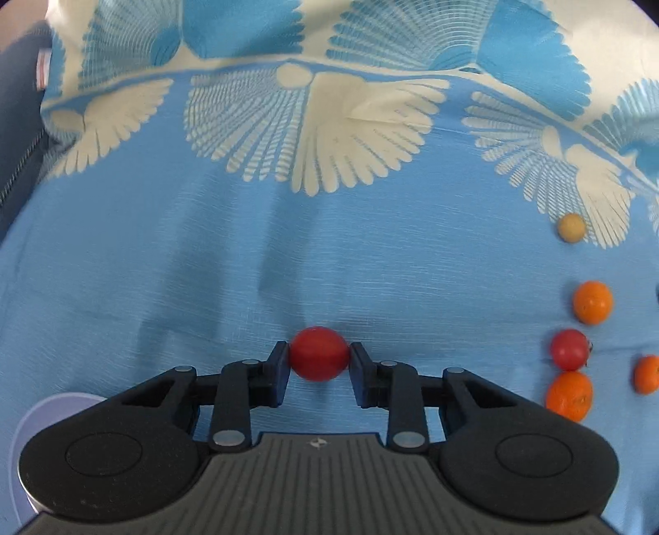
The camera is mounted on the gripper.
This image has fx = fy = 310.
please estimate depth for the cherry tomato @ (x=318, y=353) Roughly 0.134 m from the viewpoint.
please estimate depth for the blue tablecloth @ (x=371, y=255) Roughly 0.190 m from the viewpoint.
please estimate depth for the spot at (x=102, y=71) Roughly 0.217 m from the viewpoint.
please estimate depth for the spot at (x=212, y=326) Roughly 0.168 m from the viewpoint.
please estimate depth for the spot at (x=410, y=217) Roughly 0.202 m from the viewpoint.
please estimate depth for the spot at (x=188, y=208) Roughly 0.196 m from the viewpoint.
